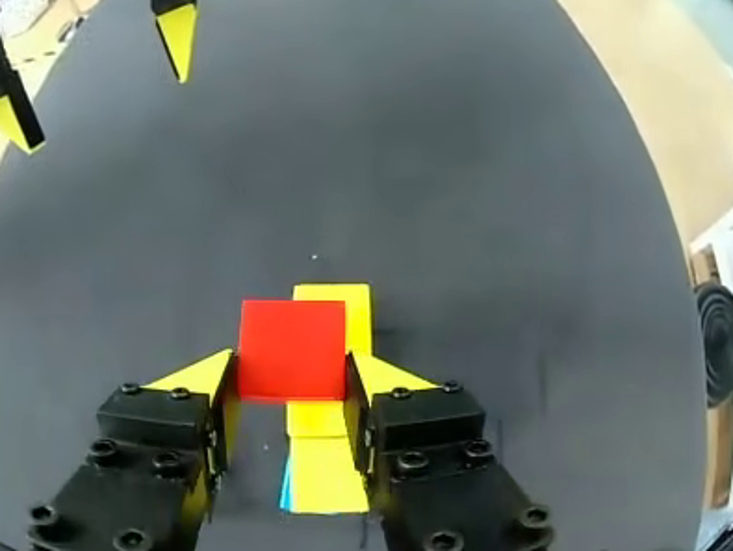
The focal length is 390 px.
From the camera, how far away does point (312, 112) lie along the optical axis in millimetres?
300

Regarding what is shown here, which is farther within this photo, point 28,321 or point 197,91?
point 197,91

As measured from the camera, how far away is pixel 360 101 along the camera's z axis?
1.008 ft

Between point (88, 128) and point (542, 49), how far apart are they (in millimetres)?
490

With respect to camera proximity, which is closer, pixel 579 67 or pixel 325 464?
pixel 325 464

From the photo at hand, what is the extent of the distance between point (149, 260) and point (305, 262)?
0.112m

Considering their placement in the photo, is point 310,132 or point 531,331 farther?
point 310,132

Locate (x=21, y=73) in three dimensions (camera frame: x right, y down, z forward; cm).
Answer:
(-189.9, -106.4, 131.8)

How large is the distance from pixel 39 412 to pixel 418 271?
289mm

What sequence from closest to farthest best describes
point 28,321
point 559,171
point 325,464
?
point 325,464 → point 28,321 → point 559,171

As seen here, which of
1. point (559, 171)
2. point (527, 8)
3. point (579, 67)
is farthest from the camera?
point (527, 8)

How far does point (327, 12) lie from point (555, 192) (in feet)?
0.985

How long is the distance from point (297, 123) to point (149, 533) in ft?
0.983

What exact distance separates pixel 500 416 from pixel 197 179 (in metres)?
0.271

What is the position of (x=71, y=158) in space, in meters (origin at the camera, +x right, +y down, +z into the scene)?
(-0.266, -0.099, 0.271)

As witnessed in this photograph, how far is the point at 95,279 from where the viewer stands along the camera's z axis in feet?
0.776

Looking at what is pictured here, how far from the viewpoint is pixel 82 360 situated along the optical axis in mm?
216

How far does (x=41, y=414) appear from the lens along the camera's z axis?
0.645 feet

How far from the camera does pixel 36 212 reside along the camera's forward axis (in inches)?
9.82

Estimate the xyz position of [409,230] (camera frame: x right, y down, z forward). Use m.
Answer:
(0.029, -0.030, 0.268)

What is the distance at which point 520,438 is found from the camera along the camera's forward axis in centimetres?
22.2

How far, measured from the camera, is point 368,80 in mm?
317

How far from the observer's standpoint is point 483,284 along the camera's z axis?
0.257m
